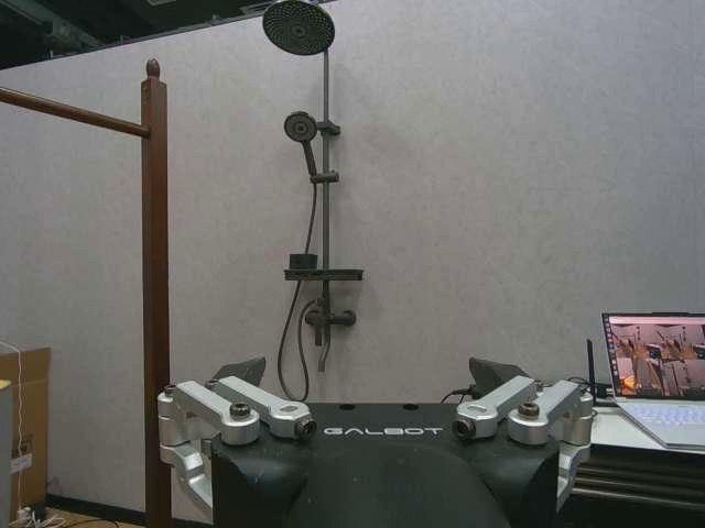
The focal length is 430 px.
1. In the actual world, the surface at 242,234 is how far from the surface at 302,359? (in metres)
0.58
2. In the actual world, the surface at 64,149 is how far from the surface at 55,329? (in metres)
0.90
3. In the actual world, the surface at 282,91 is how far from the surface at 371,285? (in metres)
0.88
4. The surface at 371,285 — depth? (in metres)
1.64
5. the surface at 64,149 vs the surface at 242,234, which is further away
surface at 64,149
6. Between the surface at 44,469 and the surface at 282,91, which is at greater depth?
surface at 44,469
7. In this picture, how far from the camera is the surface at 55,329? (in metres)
2.11
